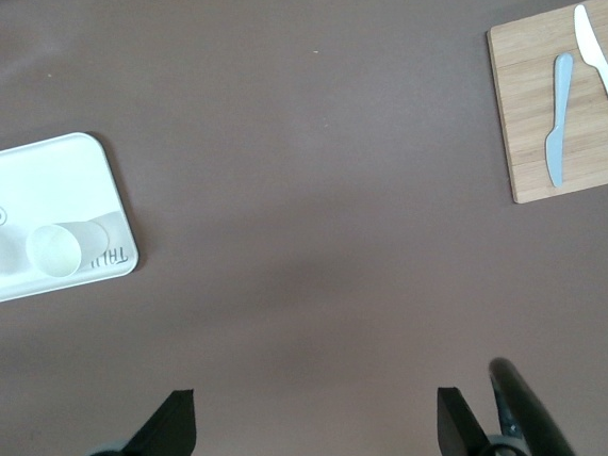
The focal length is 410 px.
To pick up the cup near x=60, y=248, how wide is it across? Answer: Something like 7.0 cm.
